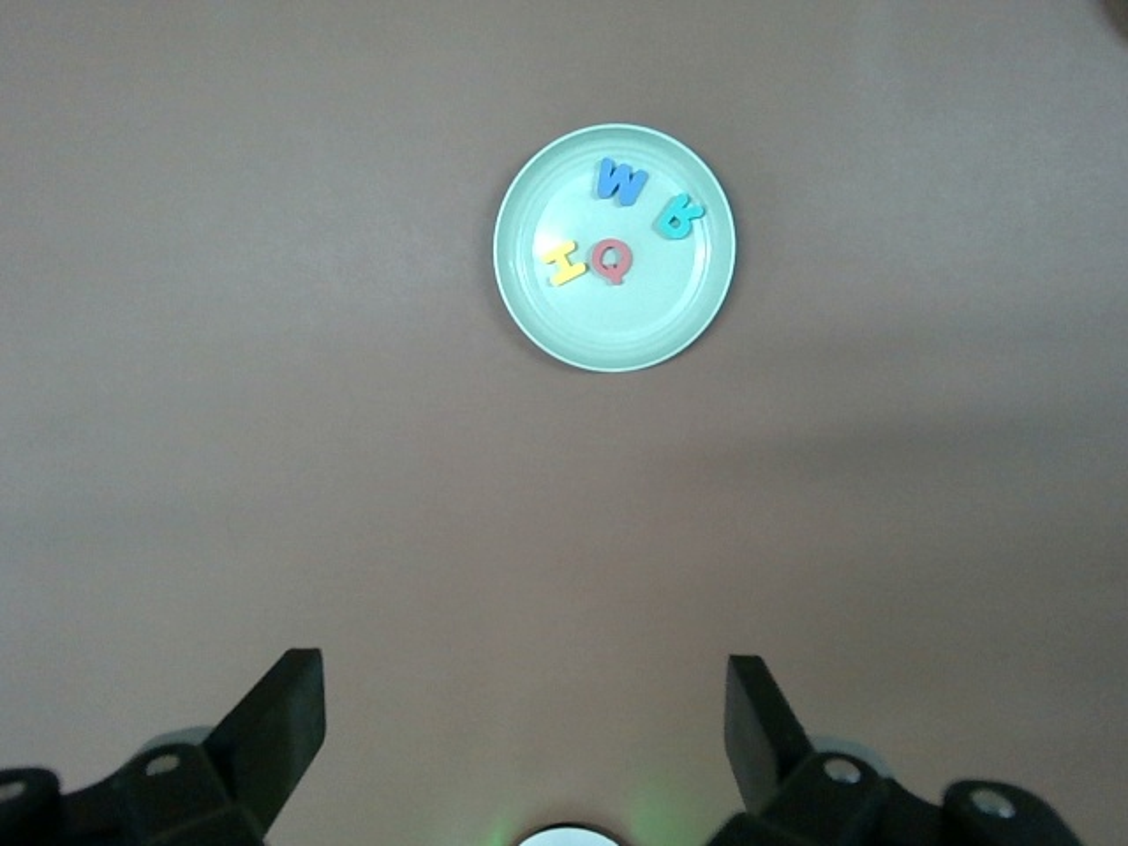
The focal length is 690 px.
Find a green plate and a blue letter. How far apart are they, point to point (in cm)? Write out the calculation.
Green plate: at (601, 318), depth ≈ 59.5 cm
Blue letter: at (624, 180), depth ≈ 56.8 cm
Gap in the image plane ≈ 11.2 cm
Depth gap = 59.5 − 56.8 = 2.7 cm
Total distance = √(gap in the image plane² + depth gap²) = √(11.2² + 2.7²) = 11.5 cm
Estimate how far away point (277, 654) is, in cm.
68.0
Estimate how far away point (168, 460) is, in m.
0.64
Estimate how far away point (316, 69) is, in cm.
56.5
